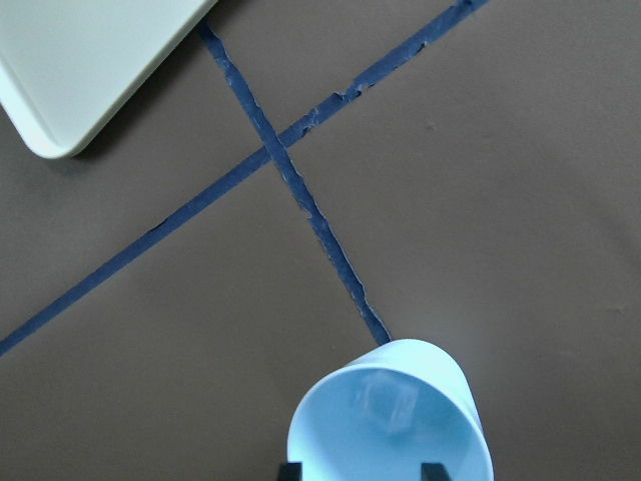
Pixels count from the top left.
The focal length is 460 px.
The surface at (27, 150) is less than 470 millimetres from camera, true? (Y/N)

Y

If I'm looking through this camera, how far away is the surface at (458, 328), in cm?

about 24.2 centimetres

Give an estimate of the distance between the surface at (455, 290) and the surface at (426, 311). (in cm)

about 1.9 centimetres

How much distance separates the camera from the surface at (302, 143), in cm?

about 26.6 centimetres

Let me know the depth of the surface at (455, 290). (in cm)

about 24.2 centimetres

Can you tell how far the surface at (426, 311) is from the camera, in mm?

about 247 millimetres

